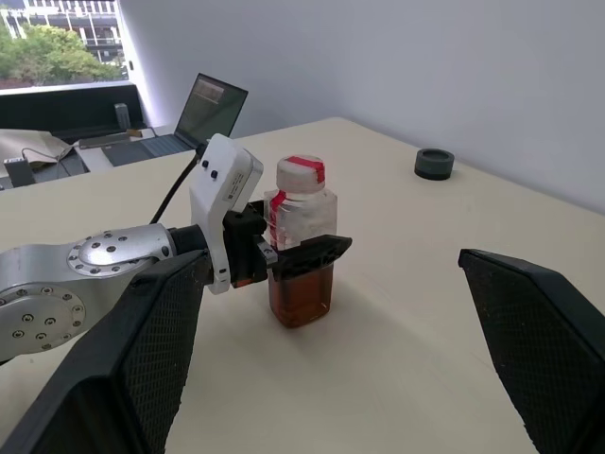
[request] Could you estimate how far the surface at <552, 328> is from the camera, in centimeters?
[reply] That's 7 centimeters.
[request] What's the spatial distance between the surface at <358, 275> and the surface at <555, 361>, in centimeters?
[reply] About 35 centimeters.
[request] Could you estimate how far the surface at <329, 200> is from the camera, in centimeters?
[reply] Looks like 30 centimeters.
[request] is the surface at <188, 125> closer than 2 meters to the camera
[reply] Yes.
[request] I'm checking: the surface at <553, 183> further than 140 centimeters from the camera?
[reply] No.
